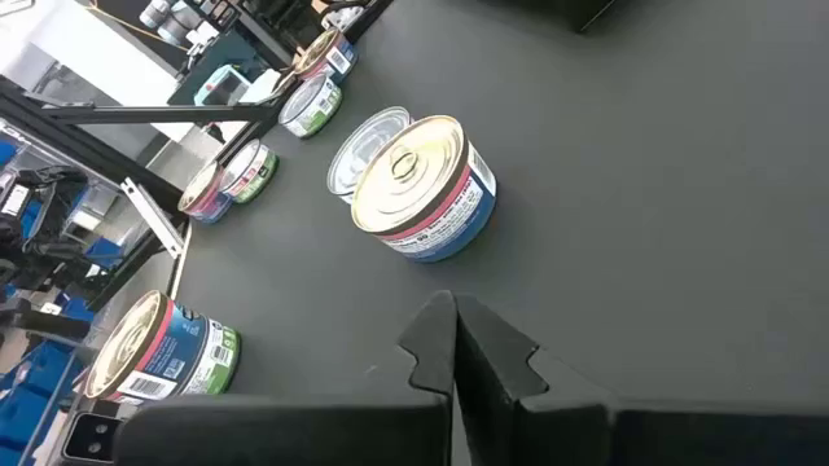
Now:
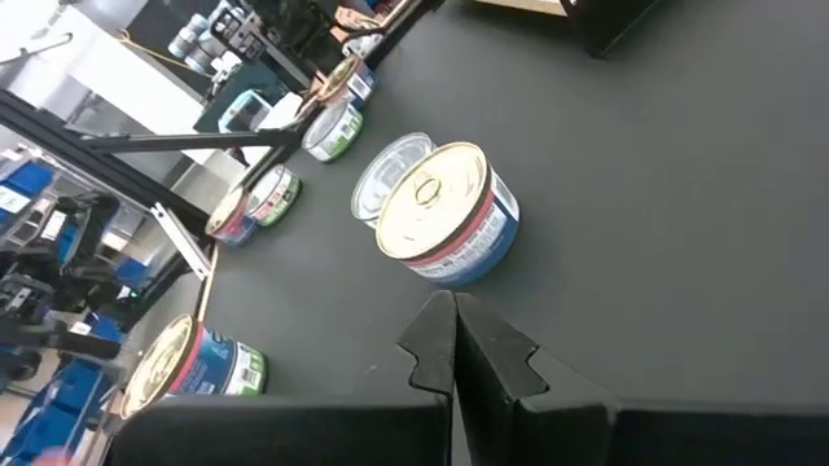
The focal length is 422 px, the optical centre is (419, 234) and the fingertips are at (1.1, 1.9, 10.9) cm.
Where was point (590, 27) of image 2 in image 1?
[572, 3]
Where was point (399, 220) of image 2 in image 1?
[374, 194]
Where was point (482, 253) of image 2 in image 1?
[457, 227]
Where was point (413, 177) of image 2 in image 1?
[390, 152]
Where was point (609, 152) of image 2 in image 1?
[587, 127]
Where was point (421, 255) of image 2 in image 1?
[396, 229]
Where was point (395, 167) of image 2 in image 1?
[372, 142]
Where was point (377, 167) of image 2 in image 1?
[354, 142]
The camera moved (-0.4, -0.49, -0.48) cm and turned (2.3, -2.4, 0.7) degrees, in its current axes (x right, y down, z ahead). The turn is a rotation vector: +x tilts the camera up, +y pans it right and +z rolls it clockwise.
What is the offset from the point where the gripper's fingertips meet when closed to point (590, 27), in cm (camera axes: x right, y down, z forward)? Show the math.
Match in image 1: (572, 3)
Lens distortion: small
Without the rotation = (572, 3) rotated by (-2.3, 2.4, -0.7) degrees = (586, 19)
Parallax in y = 19 - 27 = -8 px, too small to triangulate
Estimated depth: about 28.4 cm
Right of the camera: about 11.6 cm
Down from the camera: about -14.1 cm
From the fingertips = (right, down, depth) - fingertips = (11.6, -14.1, 28.4) - (1.1, 1.9, 10.9) = (10.5, -16.0, 17.5) cm
Is that point where the fingertips would close? no
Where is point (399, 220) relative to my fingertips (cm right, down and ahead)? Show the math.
Match in image 1: (374, 194)
Lens distortion: small
Without the rotation = (374, 194) rotated by (-2.3, 2.4, -0.7) degrees = (392, 212)
Parallax in y = 212 - 220 = -8 px, too small to triangulate
Estimated depth: about 26.7 cm
Right of the camera = (x - centre x) * depth / focal length = (399 - 419) * 26.7 / 422 = -1.3 cm
Down from the camera = (y - centre y) * depth / focal length = (220 - 234) * 26.7 / 422 = -0.9 cm
From the fingertips = (right, down, depth) - fingertips = (-1.3, -0.9, 26.7) - (1.1, 1.9, 10.9) = (-2.4, -2.8, 15.8) cm
Is that point where the fingertips would close? no
